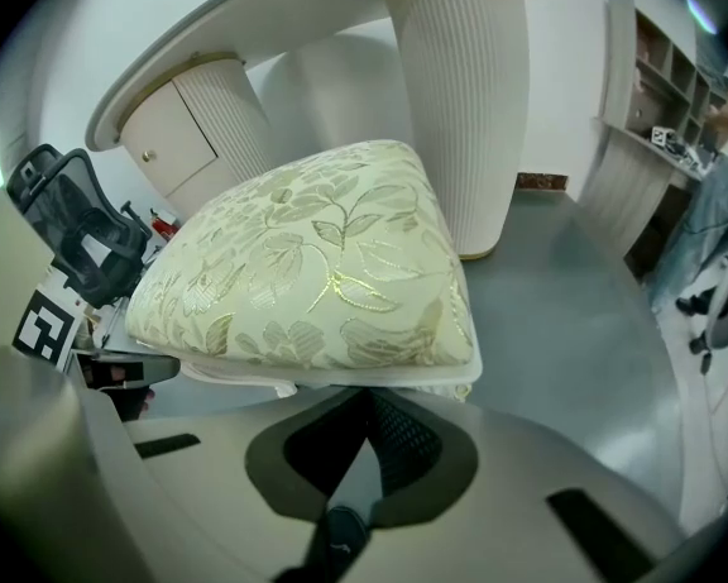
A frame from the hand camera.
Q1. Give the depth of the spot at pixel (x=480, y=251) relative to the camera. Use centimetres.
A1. 52.1 centimeters

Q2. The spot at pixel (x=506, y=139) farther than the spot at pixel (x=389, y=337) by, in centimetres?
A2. 18.7 centimeters

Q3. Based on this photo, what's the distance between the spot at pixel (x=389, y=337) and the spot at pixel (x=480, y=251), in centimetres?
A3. 57.3 centimeters

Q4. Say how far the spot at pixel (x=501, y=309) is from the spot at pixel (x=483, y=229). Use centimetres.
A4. 22.3 centimeters

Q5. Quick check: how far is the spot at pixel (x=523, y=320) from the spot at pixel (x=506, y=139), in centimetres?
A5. 43.4 centimeters

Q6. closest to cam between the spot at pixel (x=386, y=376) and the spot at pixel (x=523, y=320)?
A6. the spot at pixel (x=386, y=376)

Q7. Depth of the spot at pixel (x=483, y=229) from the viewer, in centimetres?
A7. 46.3 centimeters

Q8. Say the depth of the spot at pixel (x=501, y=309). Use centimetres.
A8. 44.7 centimeters

